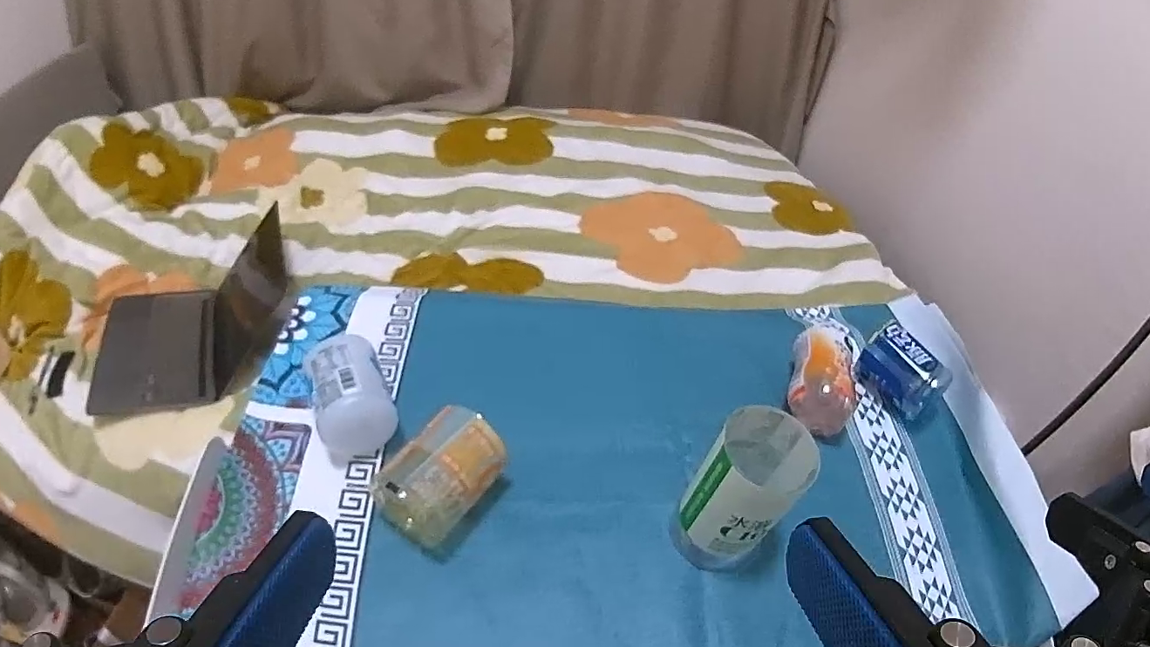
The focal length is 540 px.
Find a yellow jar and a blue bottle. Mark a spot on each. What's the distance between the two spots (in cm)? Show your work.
Yellow jar: pixel (442, 478), depth ≈ 31.6 cm
Blue bottle: pixel (908, 369), depth ≈ 42.3 cm
Difference across the image ≈ 39.7 cm
Depth difference = 42.3 - 31.6 = 10.7 cm
Straight-line distance = √(difference across the image² + depth difference²) = √(39.7² + 10.7²) = 41.1 cm
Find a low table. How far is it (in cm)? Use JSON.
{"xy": [568, 642], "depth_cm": 30.2}
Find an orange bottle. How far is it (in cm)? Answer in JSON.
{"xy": [823, 380], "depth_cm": 39.8}
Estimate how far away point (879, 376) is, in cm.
44.9
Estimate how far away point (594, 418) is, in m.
0.426
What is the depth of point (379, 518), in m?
0.348
